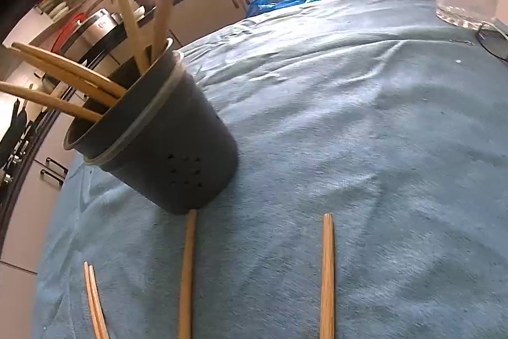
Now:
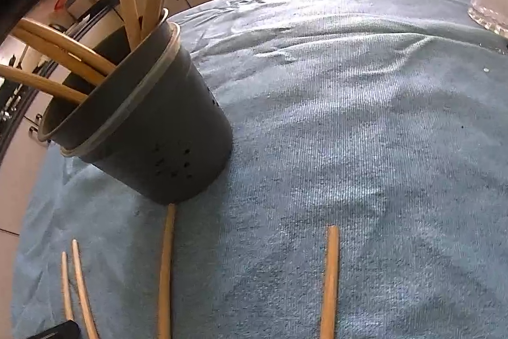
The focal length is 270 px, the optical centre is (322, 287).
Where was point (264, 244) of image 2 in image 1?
[274, 235]
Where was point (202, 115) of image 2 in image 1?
[208, 128]
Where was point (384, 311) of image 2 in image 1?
[392, 280]
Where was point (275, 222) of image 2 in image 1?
[282, 215]
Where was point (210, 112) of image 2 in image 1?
[215, 126]
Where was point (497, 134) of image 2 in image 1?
[476, 113]
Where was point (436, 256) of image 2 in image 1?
[435, 224]
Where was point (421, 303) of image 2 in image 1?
[428, 268]
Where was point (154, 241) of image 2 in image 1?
[172, 248]
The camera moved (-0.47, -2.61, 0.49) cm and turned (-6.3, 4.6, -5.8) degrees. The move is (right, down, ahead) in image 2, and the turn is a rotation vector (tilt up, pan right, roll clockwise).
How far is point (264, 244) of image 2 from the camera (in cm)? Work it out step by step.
In image 1: (274, 235)
Lens distortion: small
Without the rotation = (274, 235) rotated by (6.3, -4.6, 5.8) degrees = (257, 196)
Parallax in y = 196 − 244 = -48 px
Pixels from centre = 196 − 287 = -91 px
Depth = (focal length × move down − pixels from centre × move ahead) ÷ parallax = (270 × (-2.61) − (-91) × 0.49) ÷ (-48) = (-704.7 − (-44.59)) ÷ (-48) = -660.11 ÷ (-48) = 13.8 cm
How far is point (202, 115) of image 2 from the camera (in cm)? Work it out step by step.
In image 1: (208, 128)
Lens distortion: too large to triangulate
Estimated depth ≈ 10.6 cm
